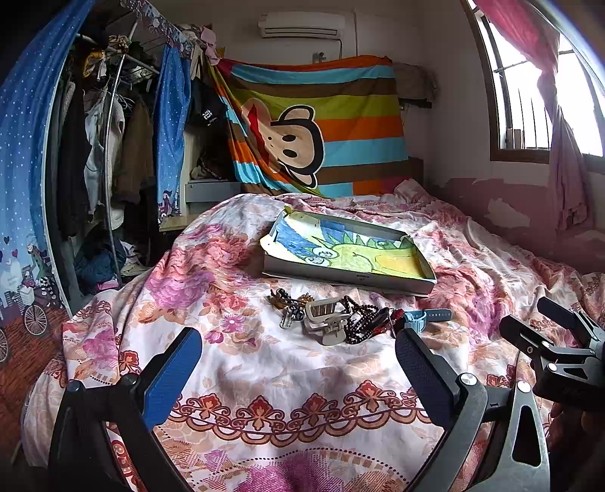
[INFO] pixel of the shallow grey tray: (348, 278)
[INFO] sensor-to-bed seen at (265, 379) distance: 20.8 centimeters
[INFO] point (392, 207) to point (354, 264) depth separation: 97.9 centimeters
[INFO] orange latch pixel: not in the image
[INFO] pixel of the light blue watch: (425, 316)
